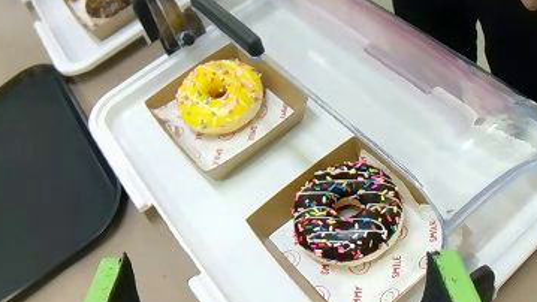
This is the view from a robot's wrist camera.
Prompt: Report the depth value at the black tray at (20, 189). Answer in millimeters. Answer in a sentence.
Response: The black tray at (20, 189) has a depth from the camera of 580 mm.

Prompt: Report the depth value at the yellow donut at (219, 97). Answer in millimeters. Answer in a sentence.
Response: The yellow donut at (219, 97) has a depth from the camera of 579 mm.

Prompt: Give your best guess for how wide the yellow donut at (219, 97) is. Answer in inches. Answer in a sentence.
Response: The yellow donut at (219, 97) is roughly 3.6 in across.

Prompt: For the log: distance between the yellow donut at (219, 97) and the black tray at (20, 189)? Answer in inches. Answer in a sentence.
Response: The actual distance between the yellow donut at (219, 97) and the black tray at (20, 189) is close to 10.8 in.

